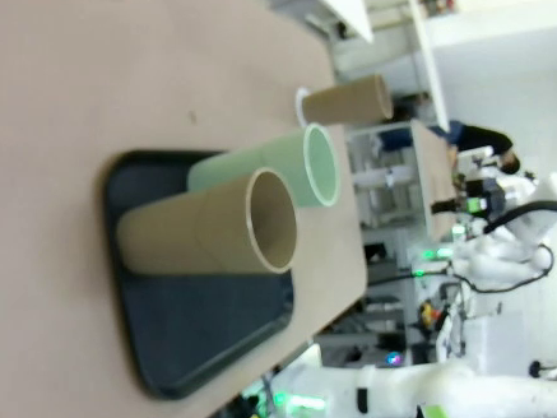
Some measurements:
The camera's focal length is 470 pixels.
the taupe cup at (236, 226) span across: 2.7 inches
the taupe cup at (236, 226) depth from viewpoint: 13.7 inches
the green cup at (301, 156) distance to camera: 17.6 inches
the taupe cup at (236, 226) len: 6.6 inches
